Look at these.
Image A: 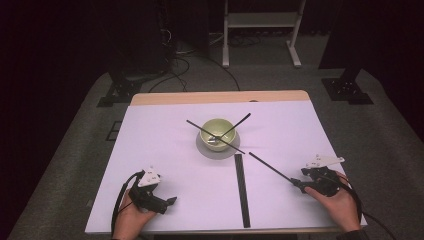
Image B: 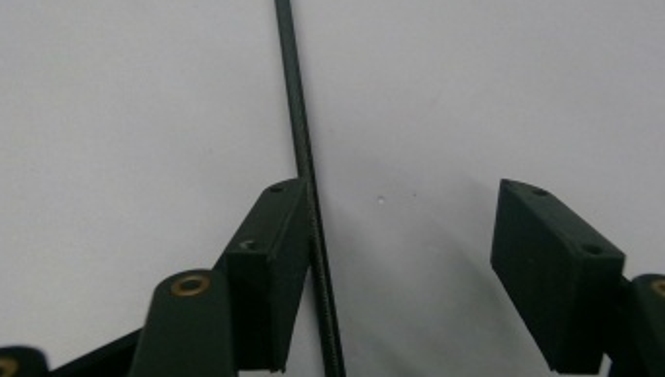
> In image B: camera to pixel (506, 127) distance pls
It's roughly 5.2 in from the lens.
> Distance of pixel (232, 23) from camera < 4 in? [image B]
no
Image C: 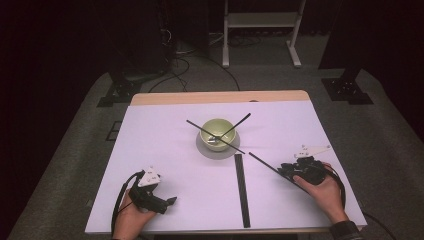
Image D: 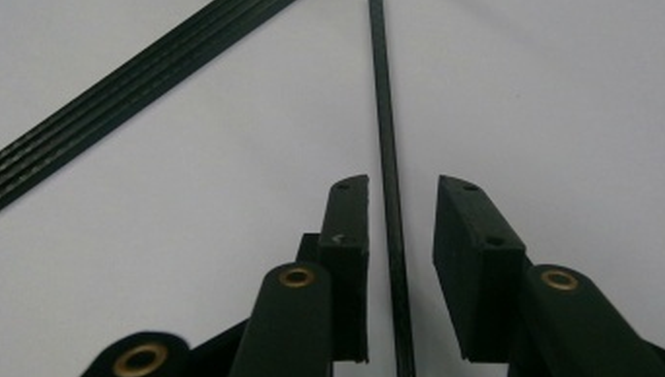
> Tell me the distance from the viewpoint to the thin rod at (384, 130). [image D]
Around 6.0 in.
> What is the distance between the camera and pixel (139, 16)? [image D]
Estimated at 7.8 in.
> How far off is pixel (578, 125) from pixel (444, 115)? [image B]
Roughly 1.8 in in a straight line.
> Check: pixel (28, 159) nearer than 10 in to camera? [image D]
yes
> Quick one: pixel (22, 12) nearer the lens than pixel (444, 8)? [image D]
no
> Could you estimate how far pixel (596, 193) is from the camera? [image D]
The depth is 5.2 in.
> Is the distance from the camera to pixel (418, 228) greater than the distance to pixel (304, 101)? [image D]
no
